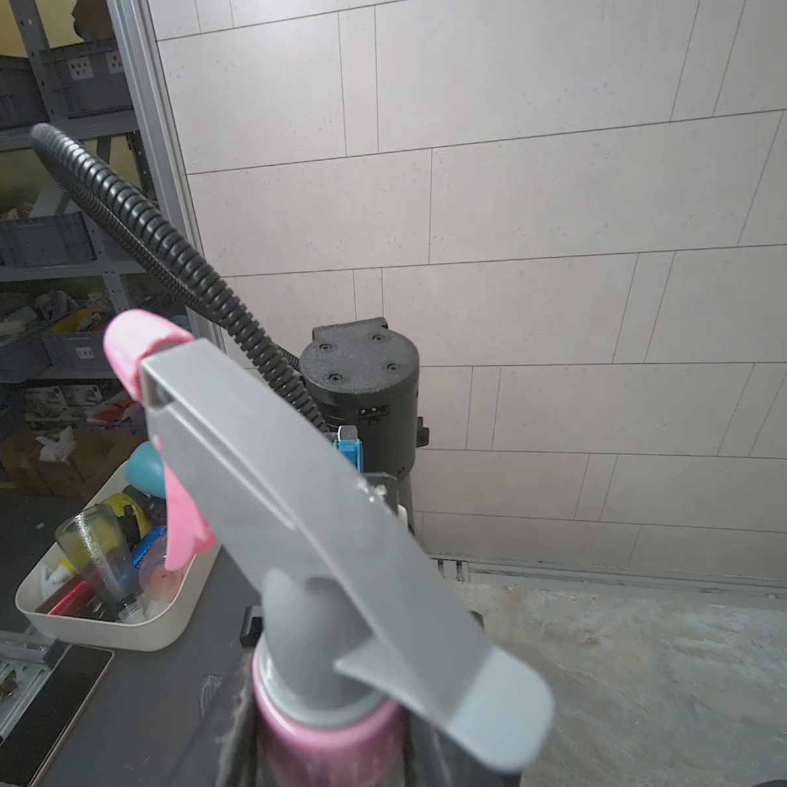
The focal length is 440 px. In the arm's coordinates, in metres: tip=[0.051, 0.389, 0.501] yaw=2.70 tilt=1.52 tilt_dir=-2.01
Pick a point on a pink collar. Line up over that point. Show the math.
Pink collar: pixel (326, 736)
Where the gripper would land: (332, 669)
Gap right in the picture ≈ 0.000 m
Gap up in the picture ≈ -0.018 m
Picture right, in the arm's axes = (cos(yaw), sin(yaw)) = (cos(2.70), sin(2.70)) = (-0.904, 0.427)
Picture up, in the arm's axes = (-sin(yaw), cos(yaw)) = (-0.427, -0.904)
Move = gap right × picture right + gap up × picture up = 0.000 × (-0.904, 0.427) + (-0.018) × (-0.427, -0.904) = (0.008, 0.016) m
Target = tip + move = (0.051, 0.389) + (0.008, 0.016) = (0.059, 0.405) m
Distance to move = √(0.008² + 0.016²) = 0.018 m
Lined up before the move (within 0.02 m)? 0.018 < 0.02, so yes
